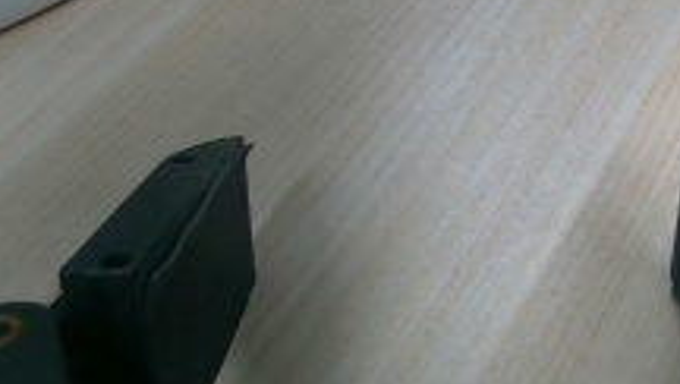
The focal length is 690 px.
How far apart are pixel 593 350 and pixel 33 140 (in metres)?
0.101

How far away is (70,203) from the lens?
0.121 meters

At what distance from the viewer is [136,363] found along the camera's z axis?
68 mm

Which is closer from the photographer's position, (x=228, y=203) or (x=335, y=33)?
(x=228, y=203)

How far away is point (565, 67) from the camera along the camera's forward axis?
0.125m

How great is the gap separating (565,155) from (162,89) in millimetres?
75

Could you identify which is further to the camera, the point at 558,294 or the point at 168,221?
the point at 558,294

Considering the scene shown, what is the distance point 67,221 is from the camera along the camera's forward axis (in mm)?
119

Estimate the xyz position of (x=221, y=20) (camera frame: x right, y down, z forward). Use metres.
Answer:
(-0.023, -0.034, 0.136)

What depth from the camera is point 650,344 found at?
0.102m

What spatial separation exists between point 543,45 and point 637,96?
2.0 centimetres

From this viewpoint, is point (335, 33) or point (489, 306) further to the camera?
point (335, 33)

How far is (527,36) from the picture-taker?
0.423ft

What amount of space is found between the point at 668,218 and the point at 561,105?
2.7 cm

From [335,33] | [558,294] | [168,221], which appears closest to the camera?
[168,221]

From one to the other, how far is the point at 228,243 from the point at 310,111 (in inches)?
1.82

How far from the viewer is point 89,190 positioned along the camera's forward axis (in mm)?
122

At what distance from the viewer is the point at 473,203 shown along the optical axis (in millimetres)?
115

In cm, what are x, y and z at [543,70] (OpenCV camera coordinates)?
(3.9, -2.3, 12.5)

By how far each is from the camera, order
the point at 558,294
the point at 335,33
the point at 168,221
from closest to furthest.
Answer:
the point at 168,221
the point at 558,294
the point at 335,33

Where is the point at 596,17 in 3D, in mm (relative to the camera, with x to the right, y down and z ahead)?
(51, -35, 130)

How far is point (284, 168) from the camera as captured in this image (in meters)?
0.121
